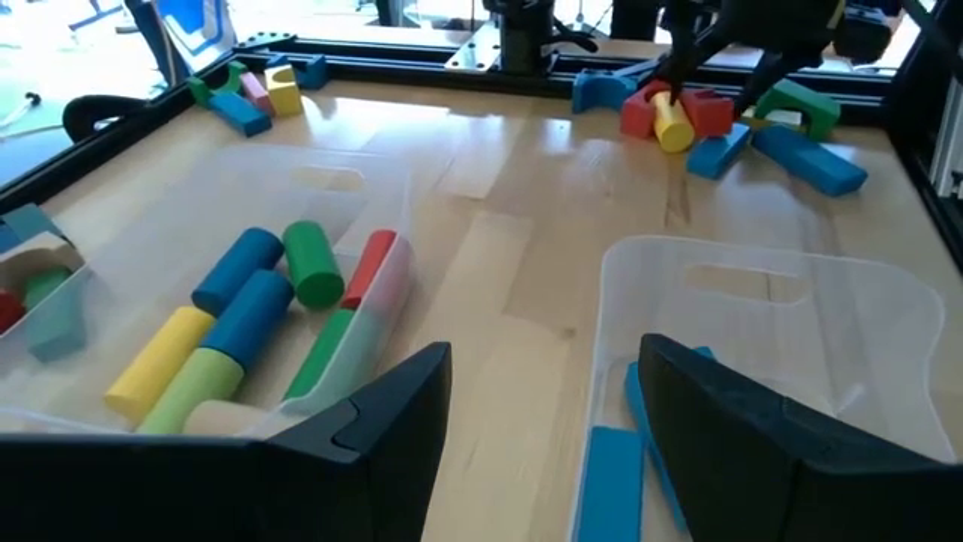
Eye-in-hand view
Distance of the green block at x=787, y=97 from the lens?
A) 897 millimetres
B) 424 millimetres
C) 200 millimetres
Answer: B
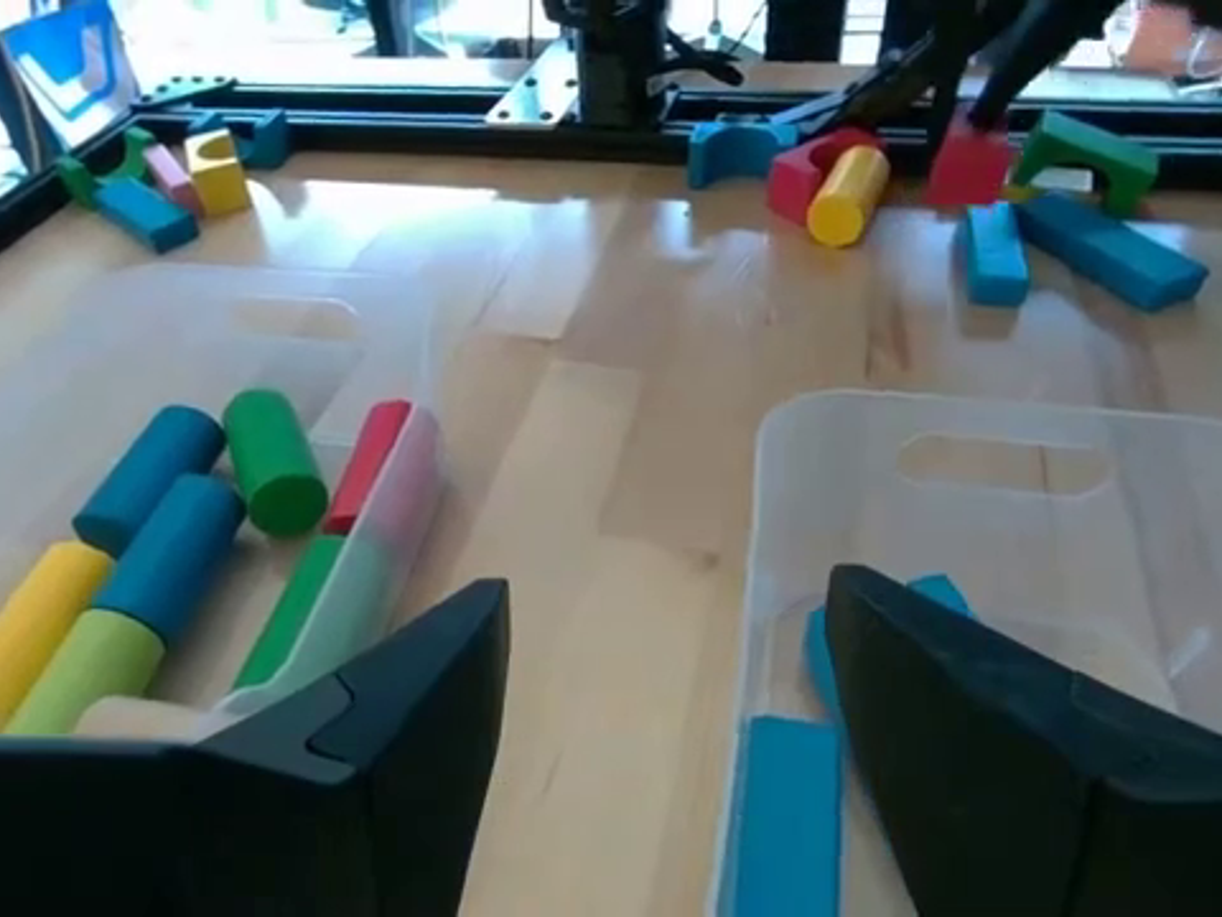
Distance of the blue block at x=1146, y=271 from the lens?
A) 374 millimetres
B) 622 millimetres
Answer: A
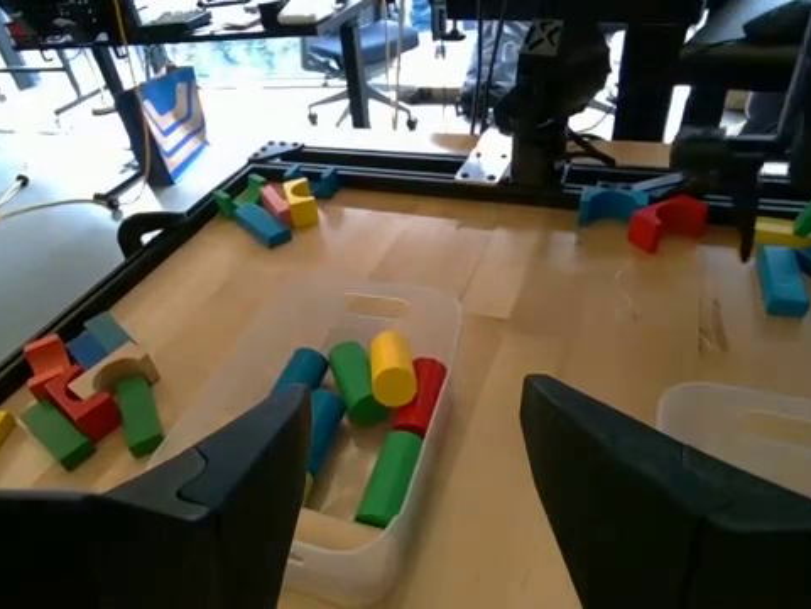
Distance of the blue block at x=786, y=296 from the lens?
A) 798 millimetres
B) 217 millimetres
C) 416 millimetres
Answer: C
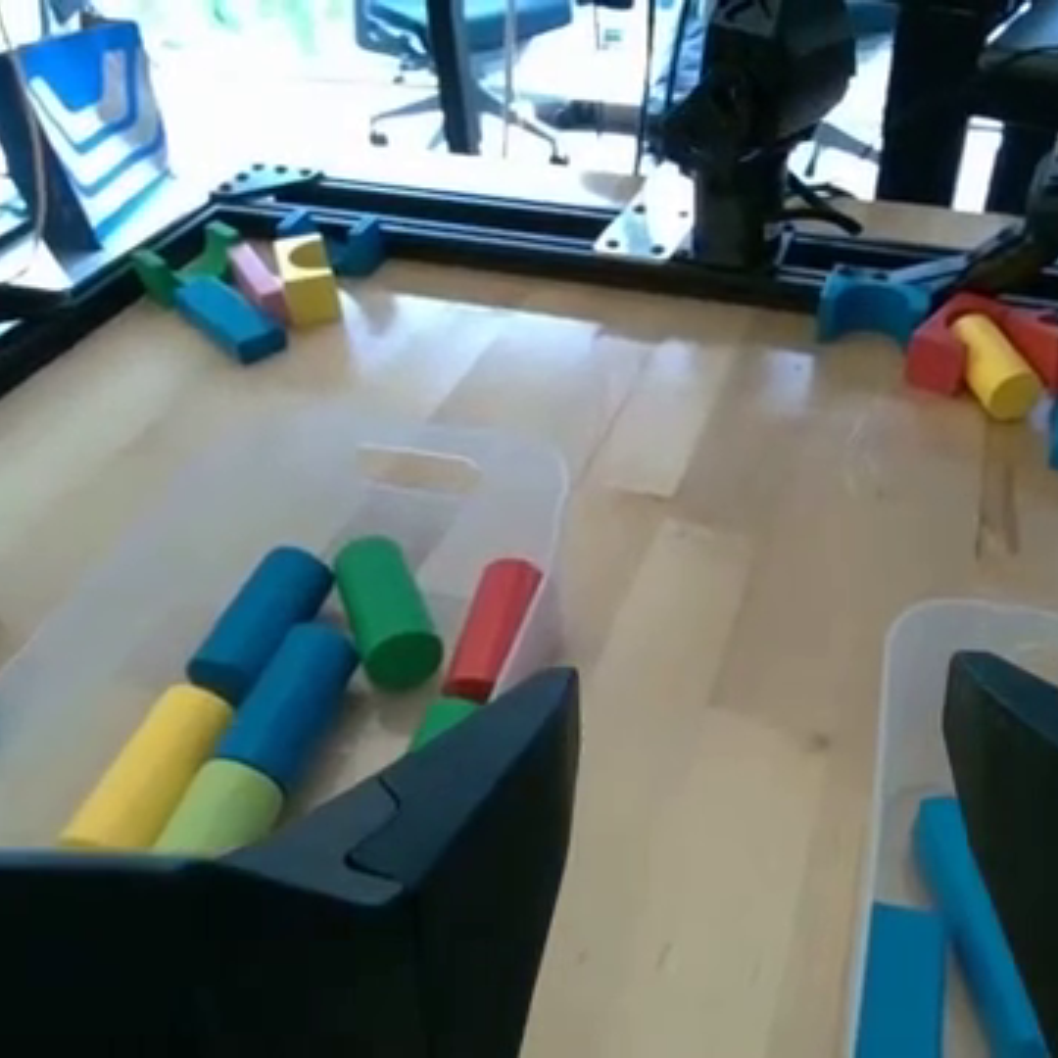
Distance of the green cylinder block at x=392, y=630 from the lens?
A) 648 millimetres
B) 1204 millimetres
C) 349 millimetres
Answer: C
